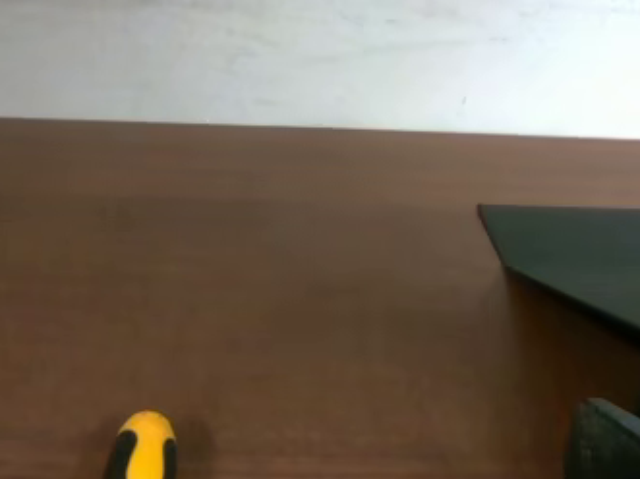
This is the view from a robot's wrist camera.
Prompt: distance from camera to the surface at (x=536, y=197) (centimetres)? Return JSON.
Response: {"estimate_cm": 52.6}

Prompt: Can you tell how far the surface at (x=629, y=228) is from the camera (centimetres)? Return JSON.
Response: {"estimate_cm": 49.1}

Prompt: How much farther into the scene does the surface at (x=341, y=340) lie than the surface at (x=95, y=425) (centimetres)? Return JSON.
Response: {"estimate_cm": 6.4}

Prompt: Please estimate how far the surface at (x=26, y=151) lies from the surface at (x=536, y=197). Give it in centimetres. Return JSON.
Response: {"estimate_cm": 44.5}

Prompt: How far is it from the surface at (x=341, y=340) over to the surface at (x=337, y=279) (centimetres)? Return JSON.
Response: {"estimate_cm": 6.0}

